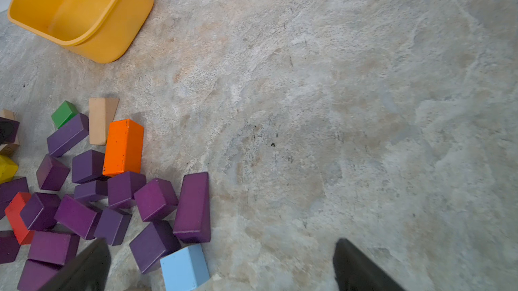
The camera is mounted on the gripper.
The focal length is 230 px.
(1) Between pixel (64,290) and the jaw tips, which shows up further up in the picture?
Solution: the jaw tips
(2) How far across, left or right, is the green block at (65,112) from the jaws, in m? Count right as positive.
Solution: -0.256
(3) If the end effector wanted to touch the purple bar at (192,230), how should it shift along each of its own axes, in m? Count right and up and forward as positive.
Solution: [-0.036, -0.111, 0.101]
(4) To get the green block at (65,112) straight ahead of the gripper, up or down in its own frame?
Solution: down
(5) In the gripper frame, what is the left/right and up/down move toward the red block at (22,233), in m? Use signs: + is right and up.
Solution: [-0.277, -0.178]
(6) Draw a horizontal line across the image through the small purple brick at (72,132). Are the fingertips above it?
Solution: no
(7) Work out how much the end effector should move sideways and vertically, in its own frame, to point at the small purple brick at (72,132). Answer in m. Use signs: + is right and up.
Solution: [-0.231, -0.080]
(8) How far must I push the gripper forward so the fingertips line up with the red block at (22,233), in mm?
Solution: 149
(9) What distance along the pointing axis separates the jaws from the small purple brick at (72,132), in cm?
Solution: 23.3
